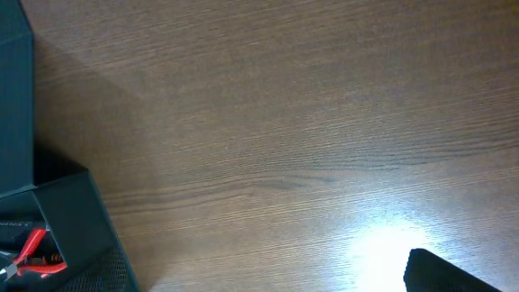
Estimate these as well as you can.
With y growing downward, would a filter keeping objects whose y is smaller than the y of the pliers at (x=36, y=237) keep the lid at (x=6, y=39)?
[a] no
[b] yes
b
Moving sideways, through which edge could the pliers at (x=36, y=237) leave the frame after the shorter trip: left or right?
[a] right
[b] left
b
